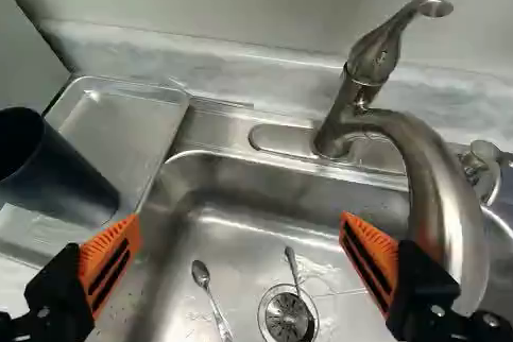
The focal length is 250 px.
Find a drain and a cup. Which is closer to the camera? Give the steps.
Drain: at (290, 319), depth ≈ 48.3 cm
Cup: at (37, 168), depth ≈ 23.0 cm
Depths: 23.0 < 48.3
Closer to the camera: cup
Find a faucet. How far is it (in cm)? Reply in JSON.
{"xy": [431, 184], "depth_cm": 16.6}
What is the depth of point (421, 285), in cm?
10.8
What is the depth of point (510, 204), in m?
0.358
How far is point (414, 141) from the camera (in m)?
0.184
